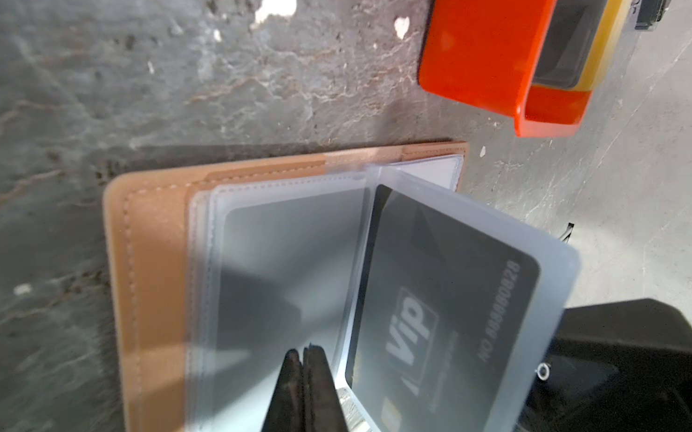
distance camera the spot at pixel 626,78
Roughly is fine.

0.54 metres.

What depth does the camera see the spot at pixel 286,95 at? Roughly is fine.

0.08 metres.

I'd like to know how much farther the spot at pixel 548,155 is than the spot at pixel 145,302 from where the camera is. Roughly is fine.

0.26 metres.

